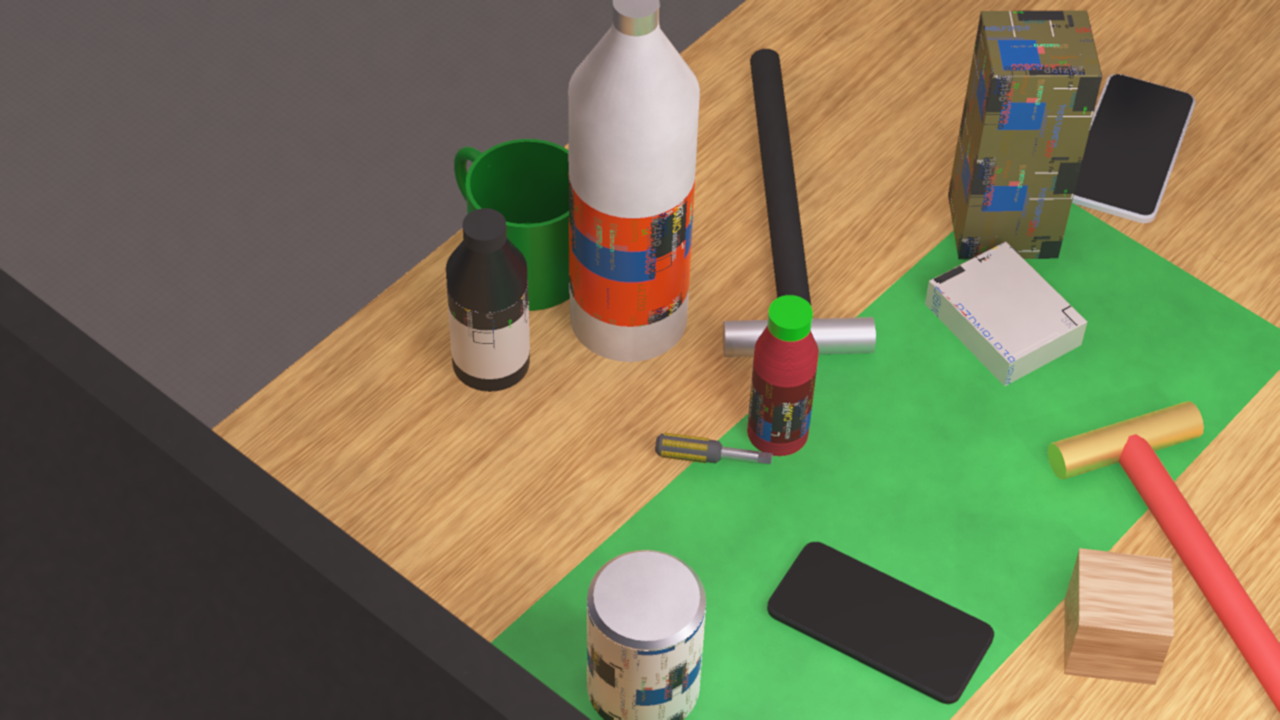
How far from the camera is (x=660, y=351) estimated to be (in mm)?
1668

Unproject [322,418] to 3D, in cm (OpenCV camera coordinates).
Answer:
(-22.8, 4.2, 162.8)

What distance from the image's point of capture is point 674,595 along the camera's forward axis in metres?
1.406

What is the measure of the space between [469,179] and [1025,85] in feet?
1.329

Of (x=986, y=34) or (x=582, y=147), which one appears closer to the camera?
(x=582, y=147)

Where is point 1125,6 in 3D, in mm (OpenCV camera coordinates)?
(413, -301, 1925)

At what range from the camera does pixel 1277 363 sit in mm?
1677

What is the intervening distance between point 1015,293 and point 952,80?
25.9 centimetres

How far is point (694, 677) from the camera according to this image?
144.4 centimetres

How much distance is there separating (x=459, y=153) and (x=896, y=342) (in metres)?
0.356

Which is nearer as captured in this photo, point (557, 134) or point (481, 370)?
point (481, 370)

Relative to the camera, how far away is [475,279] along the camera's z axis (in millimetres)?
1562

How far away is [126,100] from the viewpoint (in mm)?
2736

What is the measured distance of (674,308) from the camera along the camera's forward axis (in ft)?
5.388

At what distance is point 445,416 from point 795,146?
1.258 ft

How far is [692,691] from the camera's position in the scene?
145.5cm

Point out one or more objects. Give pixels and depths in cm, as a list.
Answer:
- cube [1118, 616]: 146.2 cm
- screwdriver [704, 450]: 159.6 cm

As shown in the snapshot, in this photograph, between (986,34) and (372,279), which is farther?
(372,279)
